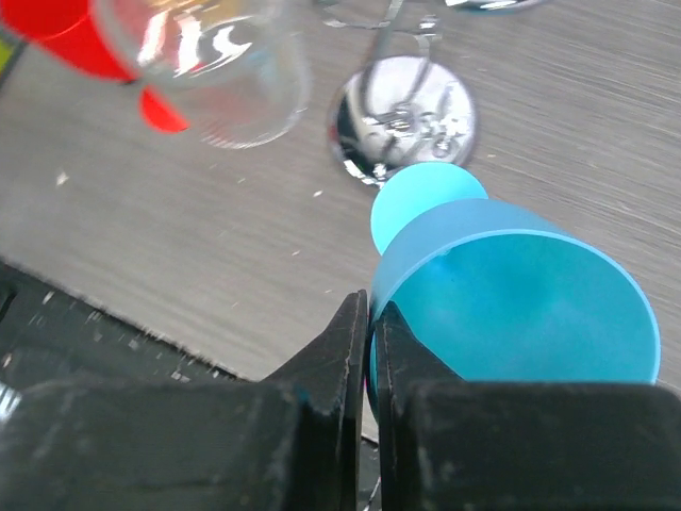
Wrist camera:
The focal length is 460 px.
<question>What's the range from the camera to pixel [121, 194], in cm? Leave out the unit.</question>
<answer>50</answer>
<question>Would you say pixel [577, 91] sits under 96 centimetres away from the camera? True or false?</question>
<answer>True</answer>
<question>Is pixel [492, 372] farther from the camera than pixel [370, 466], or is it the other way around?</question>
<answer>pixel [370, 466]</answer>
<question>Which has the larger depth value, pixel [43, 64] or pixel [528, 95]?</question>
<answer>pixel [43, 64]</answer>
